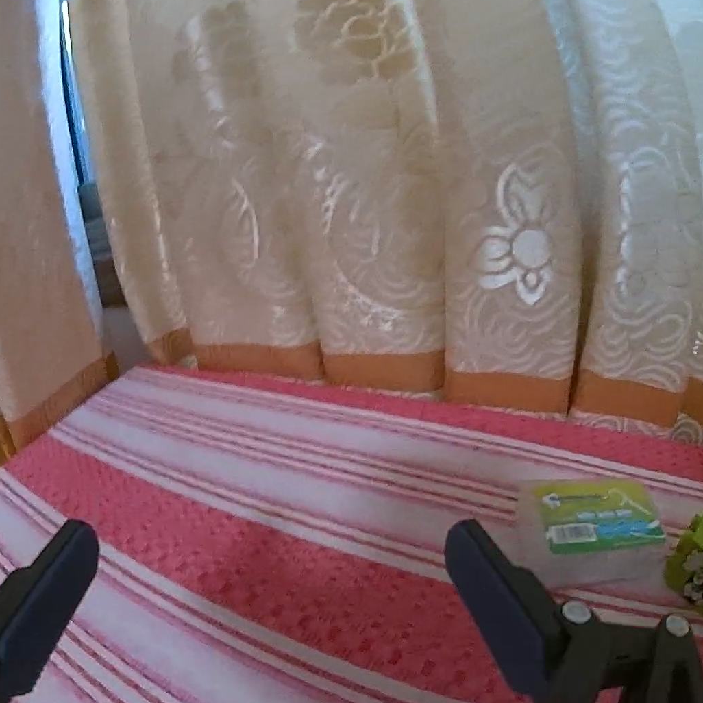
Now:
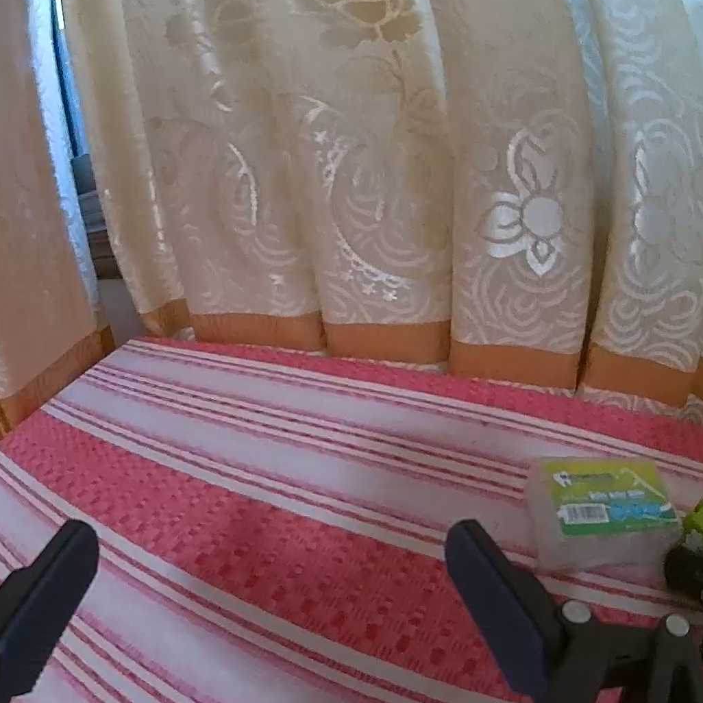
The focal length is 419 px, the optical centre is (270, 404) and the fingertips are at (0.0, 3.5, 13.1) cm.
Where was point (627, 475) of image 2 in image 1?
[615, 495]
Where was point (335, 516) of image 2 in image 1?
[332, 538]
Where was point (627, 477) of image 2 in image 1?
[616, 497]
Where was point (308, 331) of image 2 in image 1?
[307, 361]
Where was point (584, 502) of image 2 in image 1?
[572, 522]
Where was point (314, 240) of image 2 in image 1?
[312, 272]
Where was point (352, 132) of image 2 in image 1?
[350, 168]
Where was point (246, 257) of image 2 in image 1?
[247, 289]
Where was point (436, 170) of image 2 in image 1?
[429, 204]
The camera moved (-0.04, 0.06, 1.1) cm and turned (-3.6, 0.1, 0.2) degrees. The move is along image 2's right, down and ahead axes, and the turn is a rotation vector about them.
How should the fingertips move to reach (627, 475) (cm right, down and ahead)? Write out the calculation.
Same point in image 1: (615, 495)
Lens distortion: too large to triangulate
Depth by eye ≈ 14.3 cm
Right of the camera ≈ 16.9 cm
Down from the camera ≈ 3.4 cm
From the fingertips = (right, down, depth) - fingertips = (16.9, 3.4, 14.3) - (0.0, 3.5, 13.1) = (16.9, -0.1, 1.2) cm
Would the fingertips close on that exact spot? no
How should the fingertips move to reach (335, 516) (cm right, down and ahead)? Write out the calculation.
Same point in image 1: (332, 538)
Lens distortion: small
Corrected for the turn = (332, 538) rotated by (3.6, -0.1, -0.2) degrees = (331, 509)
Parallax in y = 509 - 516 = -7 px, too small to triangulate
Depth by eye ≈ 19.4 cm
Right of the camera ≈ 3.1 cm
Down from the camera ≈ 5.4 cm
From the fingertips = (right, down, depth) - fingertips = (3.1, 5.4, 19.4) - (0.0, 3.5, 13.1) = (3.1, 1.9, 6.3) cm
Would the fingertips close on that exact spot? no
